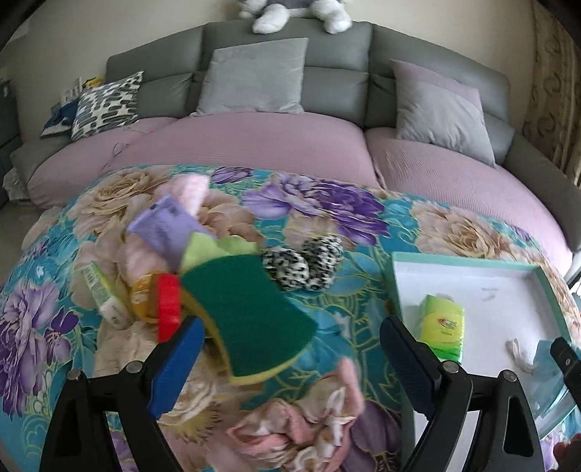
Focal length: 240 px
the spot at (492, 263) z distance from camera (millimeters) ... 219
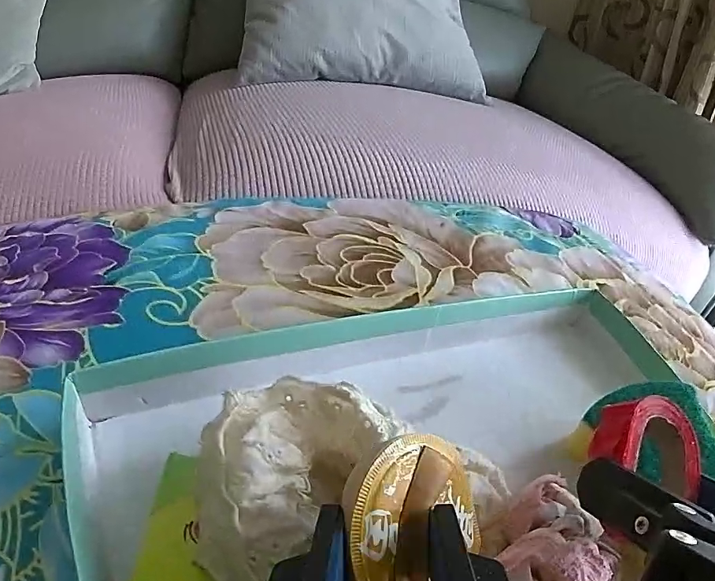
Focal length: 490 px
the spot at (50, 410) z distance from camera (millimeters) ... 177
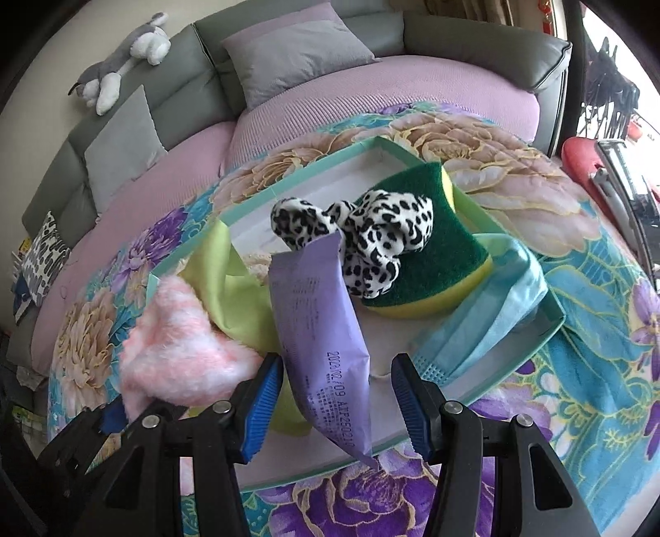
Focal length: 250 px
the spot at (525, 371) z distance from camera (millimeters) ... 119
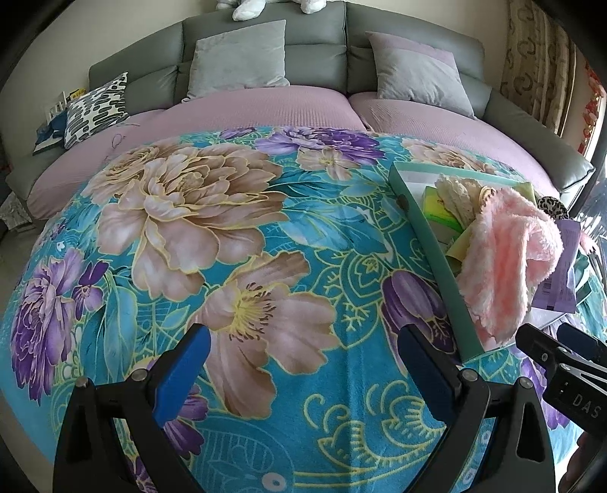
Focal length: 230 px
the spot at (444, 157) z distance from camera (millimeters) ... 333
